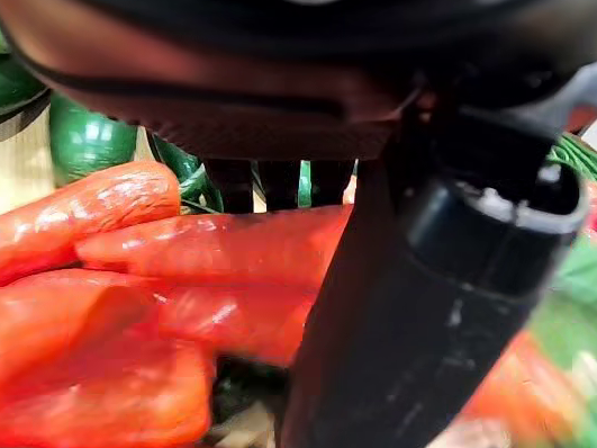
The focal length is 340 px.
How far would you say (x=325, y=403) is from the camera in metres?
0.07

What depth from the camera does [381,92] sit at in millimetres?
53

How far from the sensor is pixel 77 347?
0.09 meters

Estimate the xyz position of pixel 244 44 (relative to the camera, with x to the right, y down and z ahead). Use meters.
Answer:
(-0.007, -0.023, 0.046)

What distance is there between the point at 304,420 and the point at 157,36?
8.4 cm

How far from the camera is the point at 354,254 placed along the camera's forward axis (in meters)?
0.07

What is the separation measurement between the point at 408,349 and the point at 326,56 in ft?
0.17

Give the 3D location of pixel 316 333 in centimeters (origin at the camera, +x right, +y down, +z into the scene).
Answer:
(0.4, 2.5, 7.6)

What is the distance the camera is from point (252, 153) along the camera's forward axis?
8.4 centimetres

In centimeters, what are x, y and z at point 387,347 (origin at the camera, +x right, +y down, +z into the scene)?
(1.7, 2.4, 6.3)

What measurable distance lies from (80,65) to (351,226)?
53 millimetres

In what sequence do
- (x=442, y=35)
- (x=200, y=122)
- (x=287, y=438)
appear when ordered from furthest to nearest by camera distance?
(x=287, y=438), (x=200, y=122), (x=442, y=35)

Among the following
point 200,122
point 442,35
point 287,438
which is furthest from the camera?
point 287,438

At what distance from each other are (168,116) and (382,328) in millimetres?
55

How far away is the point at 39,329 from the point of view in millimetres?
89

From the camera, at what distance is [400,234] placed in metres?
0.06

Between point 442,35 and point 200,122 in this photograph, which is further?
point 200,122

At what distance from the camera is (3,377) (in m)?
0.08

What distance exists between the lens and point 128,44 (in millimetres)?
48

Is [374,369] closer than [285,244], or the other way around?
[374,369]

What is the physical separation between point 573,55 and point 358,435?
82 millimetres

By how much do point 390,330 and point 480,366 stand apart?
19mm

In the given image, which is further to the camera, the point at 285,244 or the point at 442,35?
the point at 285,244
